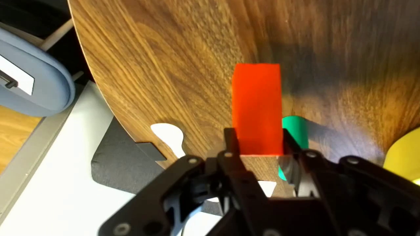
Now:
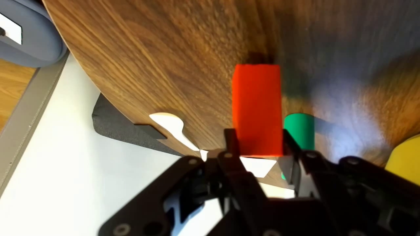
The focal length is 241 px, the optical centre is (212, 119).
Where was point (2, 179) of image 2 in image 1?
out of view
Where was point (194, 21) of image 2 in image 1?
[193, 19]
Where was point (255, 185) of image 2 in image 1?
on the gripper
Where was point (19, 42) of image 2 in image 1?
[29, 93]
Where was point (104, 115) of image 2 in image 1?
[104, 161]
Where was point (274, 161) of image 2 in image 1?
[274, 183]
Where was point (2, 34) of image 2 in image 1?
[15, 86]
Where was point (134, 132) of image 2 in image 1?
[132, 180]
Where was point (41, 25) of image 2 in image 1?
[53, 77]
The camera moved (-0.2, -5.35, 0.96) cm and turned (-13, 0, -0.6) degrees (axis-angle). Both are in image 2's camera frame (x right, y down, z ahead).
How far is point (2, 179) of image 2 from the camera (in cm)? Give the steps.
Same point in image 1: out of view, so can't triangulate
Estimated depth ≈ 125.5 cm
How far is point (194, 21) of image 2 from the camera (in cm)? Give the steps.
Same point in image 1: (193, 19)
Lens distortion: small
With the camera's turn undone = (193, 19) rotated by (13, 0, 0.6) degrees = (192, -53)
Shift in y = -53 - 21 = -74 px
Pixels from centre = -53 - 119 = -172 px
Depth = (focal length × move down - pixels from centre × move ahead) / shift = (241 × (-5.35) - (-172) × 0.96) / (-74) = (-1289.35 - (-165.12)) / (-74) = -1124.23 / (-74) = 15.2 cm
